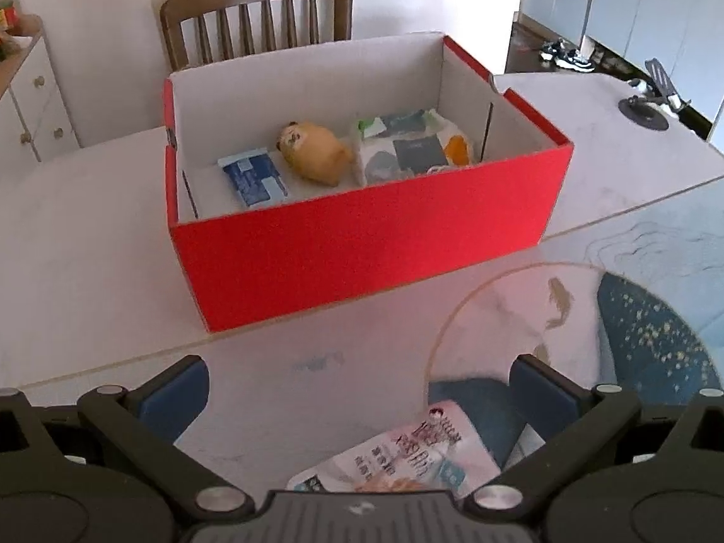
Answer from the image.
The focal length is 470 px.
**Question:** Switching sharp focus from the patterned pouch to the snack packet @ 415,458, should the focus distance move nearer or farther?
**Answer:** nearer

**Question:** To bring the blue packet @ 251,180 into the middle of the view after focusing on the patterned pouch, should I tell the operator to pan right or left?
**Answer:** left

**Question:** To stack the patterned pouch on top of the blue packet @ 251,180, which way across the picture must the patterned pouch be moved, right or left?
**Answer:** left

**Question:** Viewed upside down, would the patterned pouch look lower in the photo than the snack packet @ 415,458?
**Answer:** yes

